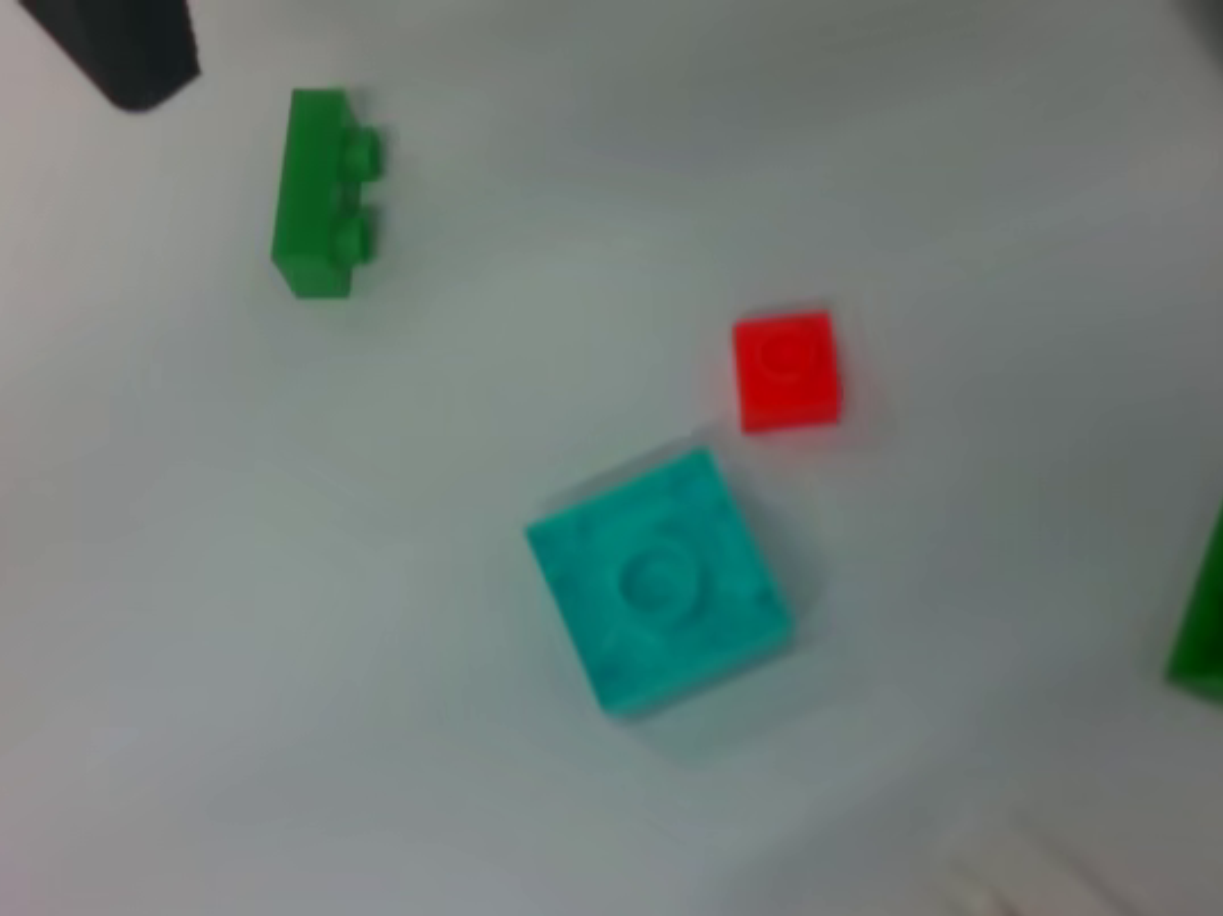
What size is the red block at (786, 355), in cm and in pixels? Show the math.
Actual size: about 1.7 cm
Edges: (782, 317), (793, 424)
Apparent size = sqrt((793 - 782)^2 + (424 - 317)^2) = 108 px
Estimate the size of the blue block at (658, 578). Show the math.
Actual size: about 3.4 cm
Edges: (616, 486), (705, 681)
Apparent size = sqrt((705 - 616)^2 + (681 - 486)^2) = 214 px
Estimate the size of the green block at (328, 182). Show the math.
Actual size: about 3.6 cm
Edges: (318, 296), (338, 90)
Apparent size = sqrt((338 - 318)^2 + (296 - 90)^2) = 207 px
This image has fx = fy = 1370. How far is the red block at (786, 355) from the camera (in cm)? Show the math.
Distance from the camera = focal length * actual size / apparent size = 1370 * 1.7 / 108 = 21.6 cm
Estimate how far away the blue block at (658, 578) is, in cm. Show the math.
Distance from the camera = focal length * actual size / apparent size = 1370 * 3.4 / 214 = 21.8 cm
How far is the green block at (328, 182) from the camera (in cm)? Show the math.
Distance from the camera = focal length * actual size / apparent size = 1370 * 3.6 / 207 = 23.8 cm
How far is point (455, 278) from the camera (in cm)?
24.6
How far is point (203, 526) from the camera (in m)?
0.240
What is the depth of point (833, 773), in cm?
21.3
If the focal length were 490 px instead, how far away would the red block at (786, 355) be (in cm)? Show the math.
Distance from the camera = focal length * actual size / apparent size = 490 * 1.7 / 108 = 7.7 cm
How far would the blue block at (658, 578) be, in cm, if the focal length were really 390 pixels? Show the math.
Distance from the camera = focal length * actual size / apparent size = 390 * 3.4 / 214 = 6.2 cm
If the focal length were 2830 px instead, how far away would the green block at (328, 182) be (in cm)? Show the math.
Distance from the camera = focal length * actual size / apparent size = 2830 * 3.6 / 207 = 49.2 cm
